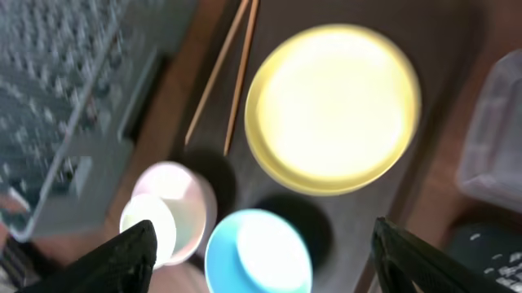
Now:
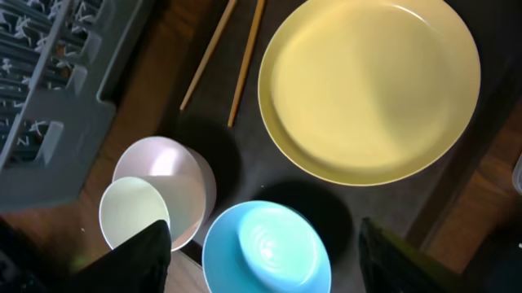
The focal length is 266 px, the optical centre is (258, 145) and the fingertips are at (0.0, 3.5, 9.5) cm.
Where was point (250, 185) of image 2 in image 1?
[245, 202]
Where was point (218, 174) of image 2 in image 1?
[219, 195]
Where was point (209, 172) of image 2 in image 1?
[210, 193]
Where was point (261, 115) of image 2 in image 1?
[249, 137]
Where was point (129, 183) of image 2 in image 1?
[145, 200]
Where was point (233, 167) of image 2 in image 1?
[230, 188]
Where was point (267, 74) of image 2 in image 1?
[253, 103]
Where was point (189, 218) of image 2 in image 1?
[192, 232]
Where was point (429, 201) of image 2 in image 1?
[394, 202]
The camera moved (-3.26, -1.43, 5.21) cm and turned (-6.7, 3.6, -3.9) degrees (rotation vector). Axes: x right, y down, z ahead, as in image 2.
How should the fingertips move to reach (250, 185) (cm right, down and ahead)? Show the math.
Match in image 1: (245, 202)
Lens distortion: small
Corrected for the turn = (245, 202) rotated by (6.7, -3.6, 3.9) degrees = (226, 169)
Parallax in x = 226 - 250 = -24 px
Pixels from centre = 226 - 258 = -32 px
Depth = (focal length * move right - pixels from centre * move ahead) / parallax = (266 * (-3.26) - (-32) * 5.21) / (-24) = (-867.16 - (-166.72)) / (-24) = -700.44 / (-24) = 29.2 cm
Right of the camera = (x - centre x) * depth / focal length = (250 - 258) * 29.2 / 266 = -0.9 cm
Down from the camera = (y - centre y) * depth / focal length = (185 - 145) * 29.2 / 266 = 4.4 cm
Offset = (right, down, depth) - fingertips = (-0.9, 4.4, 29.2) - (0.0, 3.5, 9.5) = (-0.9, 0.9, 19.7) cm
Between the fingers? no
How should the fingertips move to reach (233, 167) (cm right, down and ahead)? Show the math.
Match in image 1: (230, 188)
Lens distortion: small
Corrected for the turn = (230, 188) rotated by (6.7, -3.6, 3.9) degrees = (212, 154)
Parallax in x = 212 - 233 = -21 px
Pixels from centre = 212 - 258 = -46 px
Depth = (focal length * move right - pixels from centre * move ahead) / parallax = (266 * (-3.26) - (-46) * 5.21) / (-21) = (-867.16 - (-239.66)) / (-21) = -627.5 / (-21) = 29.9 cm
Right of the camera = (x - centre x) * depth / focal length = (233 - 258) * 29.9 / 266 = -2.8 cm
Down from the camera = (y - centre y) * depth / focal length = (167 - 145) * 29.9 / 266 = 2.5 cm
Offset = (right, down, depth) - fingertips = (-2.8, 2.5, 29.9) - (0.0, 3.5, 9.5) = (-2.8, -1.0, 20.4) cm
Between the fingers? no
